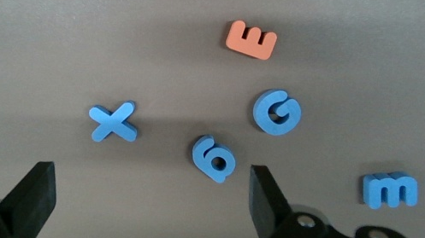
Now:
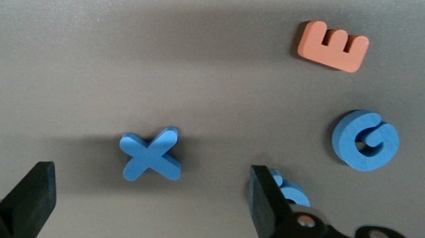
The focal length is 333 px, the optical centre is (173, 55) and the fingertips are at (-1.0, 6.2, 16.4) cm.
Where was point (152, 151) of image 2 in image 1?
[114, 118]
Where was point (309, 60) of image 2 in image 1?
[234, 50]
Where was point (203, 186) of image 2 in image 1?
[154, 146]
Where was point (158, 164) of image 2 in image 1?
[119, 128]
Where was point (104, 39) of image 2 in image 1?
[79, 33]
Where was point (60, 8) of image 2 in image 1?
[45, 8]
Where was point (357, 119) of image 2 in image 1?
[269, 95]
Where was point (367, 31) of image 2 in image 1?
[277, 29]
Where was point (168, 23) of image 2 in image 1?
[128, 20]
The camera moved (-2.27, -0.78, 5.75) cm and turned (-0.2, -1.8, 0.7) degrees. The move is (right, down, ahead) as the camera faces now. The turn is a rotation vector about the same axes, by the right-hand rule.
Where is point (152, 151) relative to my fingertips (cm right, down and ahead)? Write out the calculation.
Match in image 1: (114, 118)
Lens distortion: small
With the camera's turn undone = (114, 118) rotated by (0.2, 1.8, -0.7) degrees = (126, 117)
Parallax in y = 117 - 151 = -34 px
Pixels from centre = 117 - 55 = 62 px
Depth = (focal length * move down - pixels from centre * move ahead) / parallax = (333 * (-0.78) - 62 * 5.75) / (-34) = (-259.74 - 356.5) / (-34) = -616.24 / (-34) = 18.1 cm
Right of the camera = (x - centre x) * depth / focal length = (152 - 173) * 18.1 / 333 = -1.1 cm
Down from the camera = (y - centre y) * depth / focal length = (151 - 55) * 18.1 / 333 = 5.2 cm
From the fingertips = (right, down, depth) - fingertips = (-1.1, 5.2, 18.1) - (-1.0, 6.2, 16.4) = (-0.1, -1.0, 1.7) cm
Between the fingers? no
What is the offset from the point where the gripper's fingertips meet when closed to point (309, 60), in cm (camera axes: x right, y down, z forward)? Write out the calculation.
Match in image 1: (234, 50)
Lens distortion: small
With the camera's turn undone = (234, 50) rotated by (0.2, 1.8, -0.7) degrees = (245, 48)
Parallax in x = 245 - 309 = -64 px
Pixels from centre = 245 - 173 = 72 px
Depth = (focal length * move right - pixels from centre * move ahead) / parallax = (333 * (-2.27) - 72 * 5.75) / (-64) = (-755.91 - 414) / (-64) = -1169.91 / (-64) = 18.3 cm
Right of the camera = (x - centre x) * depth / focal length = (309 - 173) * 18.3 / 333 = 7.5 cm
Down from the camera = (y - centre y) * depth / focal length = (60 - 55) * 18.3 / 333 = 0.3 cm
From the fingertips = (right, down, depth) - fingertips = (7.5, 0.3, 18.3) - (-1.0, 6.2, 16.4) = (8.5, -5.9, 1.9) cm
Between the fingers? no
